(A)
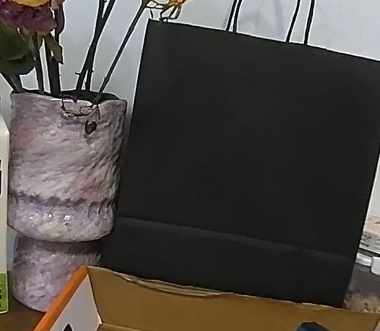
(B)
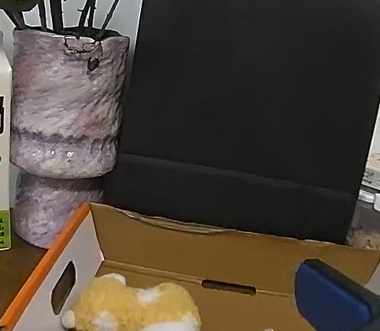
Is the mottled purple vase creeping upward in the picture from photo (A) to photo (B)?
Yes.
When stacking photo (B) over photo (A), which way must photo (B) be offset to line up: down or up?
Down.
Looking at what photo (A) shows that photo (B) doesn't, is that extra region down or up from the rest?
Up.
